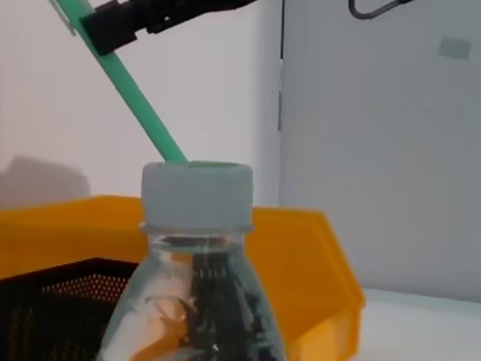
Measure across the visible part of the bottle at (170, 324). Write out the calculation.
True size ≈ 4.6 cm
Edge pixels: (109, 324), (275, 324)
Size in pixels = 275 - 109 = 166 px
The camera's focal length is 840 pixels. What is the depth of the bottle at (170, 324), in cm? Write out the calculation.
Depth = focal length * true size / size in pixels = 840 * 4.6 / 166 = 23.3 cm
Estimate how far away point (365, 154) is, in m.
0.933
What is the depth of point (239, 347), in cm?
23.0
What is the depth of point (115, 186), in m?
0.706
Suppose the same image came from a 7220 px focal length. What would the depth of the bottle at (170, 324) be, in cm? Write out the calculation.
Depth = focal length * true size / size in pixels = 7220 * 4.6 / 166 = 200.1 cm
